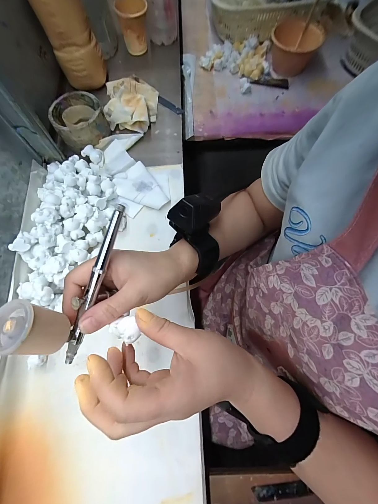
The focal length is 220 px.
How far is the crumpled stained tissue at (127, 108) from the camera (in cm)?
43.7
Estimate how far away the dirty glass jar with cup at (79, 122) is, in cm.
40.1
